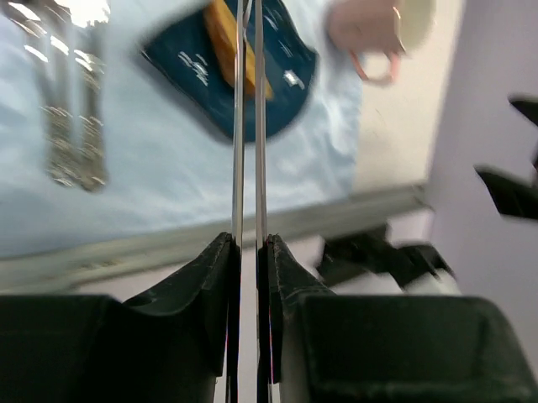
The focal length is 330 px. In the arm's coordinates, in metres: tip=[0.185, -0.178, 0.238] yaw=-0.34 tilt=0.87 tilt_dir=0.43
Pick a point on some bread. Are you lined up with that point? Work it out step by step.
Bread: pixel (221, 24)
Spot straight below the gripper: (106, 165)
Gap right in the image ≈ 0.102 m
Gap up in the image ≈ 0.124 m
Image right, in the arm's axes = (cos(yaw), sin(yaw)) = (cos(-0.34), sin(-0.34)) = (0.943, -0.333)
Image up, in the arm's axes = (-sin(yaw), cos(yaw)) = (0.333, 0.943)
Move = gap right · image right + gap up · image up = 0.102 · (0.943, -0.333) + 0.124 · (0.333, 0.943) = (0.137, 0.083) m
Goal = tip + move = (0.185, -0.178) + (0.137, 0.083) = (0.322, -0.095) m
Length of the move = √(0.137² + 0.083²) = 0.160 m
Lined up (within 0.02 m)? 0.160 ≥ 0.02, so no
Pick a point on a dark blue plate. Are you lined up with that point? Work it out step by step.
Dark blue plate: pixel (181, 52)
Spot straight below the gripper: (106, 165)
Gap right in the image ≈ 0.072 m
Gap up in the image ≈ 0.101 m
Image right, in the arm's axes = (cos(yaw), sin(yaw)) = (cos(-0.34), sin(-0.34)) = (0.943, -0.333)
Image up, in the arm's axes = (-sin(yaw), cos(yaw)) = (0.333, 0.943)
Move = gap right · image right + gap up · image up = 0.072 · (0.943, -0.333) + 0.101 · (0.333, 0.943) = (0.102, 0.071) m
Goal = tip + move = (0.185, -0.178) + (0.102, 0.071) = (0.287, -0.107) m
Length of the move = √(0.102² + 0.071²) = 0.124 m
Lined up (within 0.02 m)? 0.124 ≥ 0.02, so no
